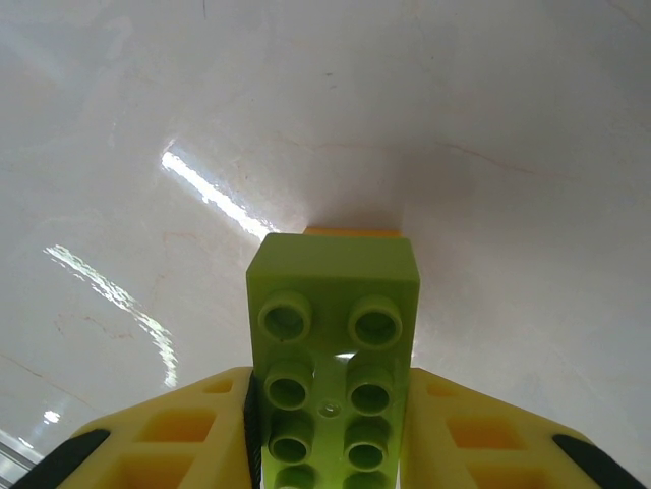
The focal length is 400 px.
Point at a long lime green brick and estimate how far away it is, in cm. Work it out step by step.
Position in the image: (333, 300)
Edge pixels: (254, 361), (409, 361)
Size in pixels = 409 - 254 = 155 px
Actual size ≈ 3.0 cm
Distance from the camera = focal length * actual size / size in pixels = 400 * 3.0 / 155 = 7.7 cm
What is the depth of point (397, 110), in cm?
11.4
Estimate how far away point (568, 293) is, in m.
0.127
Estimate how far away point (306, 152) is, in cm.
12.3
